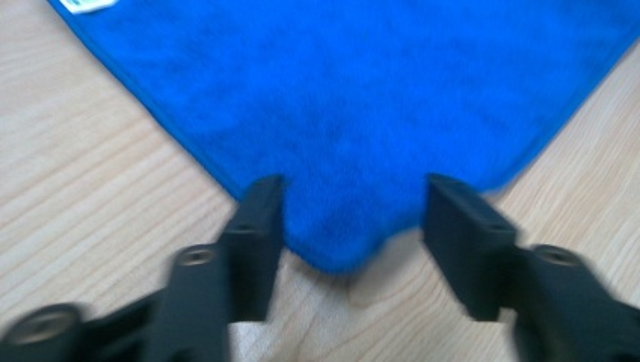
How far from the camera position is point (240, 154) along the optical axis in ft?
0.50

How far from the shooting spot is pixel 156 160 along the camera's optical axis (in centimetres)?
15.1

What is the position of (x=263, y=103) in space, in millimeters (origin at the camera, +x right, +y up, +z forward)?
(-29, 40, 167)

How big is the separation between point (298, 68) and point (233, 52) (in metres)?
0.04

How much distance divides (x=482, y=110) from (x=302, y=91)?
9.5 centimetres

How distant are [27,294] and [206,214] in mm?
68

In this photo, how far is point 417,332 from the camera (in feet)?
0.39

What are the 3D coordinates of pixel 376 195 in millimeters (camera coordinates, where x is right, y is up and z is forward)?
(25, -6, 144)

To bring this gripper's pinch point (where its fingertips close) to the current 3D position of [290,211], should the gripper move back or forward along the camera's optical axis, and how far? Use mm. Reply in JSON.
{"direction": "forward", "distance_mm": 25}

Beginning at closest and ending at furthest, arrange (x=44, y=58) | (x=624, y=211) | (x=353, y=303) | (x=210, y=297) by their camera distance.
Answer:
(x=210, y=297), (x=353, y=303), (x=624, y=211), (x=44, y=58)

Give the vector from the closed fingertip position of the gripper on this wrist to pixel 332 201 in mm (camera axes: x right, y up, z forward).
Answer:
(-4, -1, 29)

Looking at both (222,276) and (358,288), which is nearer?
(222,276)

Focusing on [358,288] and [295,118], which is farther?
[295,118]

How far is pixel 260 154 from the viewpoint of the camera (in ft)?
0.50

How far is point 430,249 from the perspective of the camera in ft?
0.31

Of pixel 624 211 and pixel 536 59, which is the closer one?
pixel 624 211

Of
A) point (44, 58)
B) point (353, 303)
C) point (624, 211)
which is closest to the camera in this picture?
point (353, 303)

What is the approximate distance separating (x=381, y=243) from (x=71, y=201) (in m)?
0.13

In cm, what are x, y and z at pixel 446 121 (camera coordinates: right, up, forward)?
(6.4, 3.0, 16.7)

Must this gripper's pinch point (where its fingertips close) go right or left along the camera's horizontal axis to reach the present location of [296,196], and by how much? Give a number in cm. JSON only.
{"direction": "left", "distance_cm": 2.0}

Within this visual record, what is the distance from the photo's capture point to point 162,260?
0.13 metres

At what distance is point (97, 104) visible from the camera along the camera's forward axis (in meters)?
0.17

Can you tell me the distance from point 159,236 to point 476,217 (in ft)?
0.39

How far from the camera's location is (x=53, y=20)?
0.20 metres

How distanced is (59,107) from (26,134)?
2.0 centimetres

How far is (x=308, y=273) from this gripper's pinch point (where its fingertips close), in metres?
0.04

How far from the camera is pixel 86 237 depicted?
13.2 centimetres
